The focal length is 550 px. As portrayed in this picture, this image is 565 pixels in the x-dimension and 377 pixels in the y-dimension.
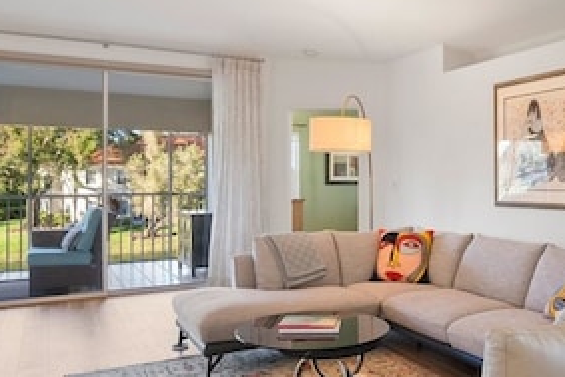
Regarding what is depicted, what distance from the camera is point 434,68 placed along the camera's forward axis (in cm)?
557

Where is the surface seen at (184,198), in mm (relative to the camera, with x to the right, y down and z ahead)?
(-1076, 114, 6843)

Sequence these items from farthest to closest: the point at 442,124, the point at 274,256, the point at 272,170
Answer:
the point at 272,170, the point at 442,124, the point at 274,256

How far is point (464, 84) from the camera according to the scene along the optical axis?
5131mm

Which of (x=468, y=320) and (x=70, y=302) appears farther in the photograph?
(x=70, y=302)

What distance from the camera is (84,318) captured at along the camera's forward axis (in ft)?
17.8

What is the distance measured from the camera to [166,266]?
7024mm

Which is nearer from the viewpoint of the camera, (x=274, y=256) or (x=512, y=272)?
(x=512, y=272)

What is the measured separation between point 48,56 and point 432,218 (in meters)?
4.15

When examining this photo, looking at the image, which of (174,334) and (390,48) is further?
(390,48)

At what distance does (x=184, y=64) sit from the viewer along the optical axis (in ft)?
20.9

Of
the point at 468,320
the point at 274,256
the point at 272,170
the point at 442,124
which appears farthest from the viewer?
the point at 272,170

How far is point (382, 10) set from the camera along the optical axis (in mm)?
4504

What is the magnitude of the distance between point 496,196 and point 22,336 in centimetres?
407

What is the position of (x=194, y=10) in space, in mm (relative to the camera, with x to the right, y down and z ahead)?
(-684, -1488, 4818)

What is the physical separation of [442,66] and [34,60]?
4.01m

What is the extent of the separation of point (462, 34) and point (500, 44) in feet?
1.81

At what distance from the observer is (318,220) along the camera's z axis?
840 centimetres

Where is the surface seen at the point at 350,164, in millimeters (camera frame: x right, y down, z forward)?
(1088, -367, 8374)

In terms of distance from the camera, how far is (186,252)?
6.89 metres

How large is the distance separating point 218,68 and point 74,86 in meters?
1.46

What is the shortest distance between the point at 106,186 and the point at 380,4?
357 cm

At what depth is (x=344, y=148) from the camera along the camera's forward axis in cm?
446
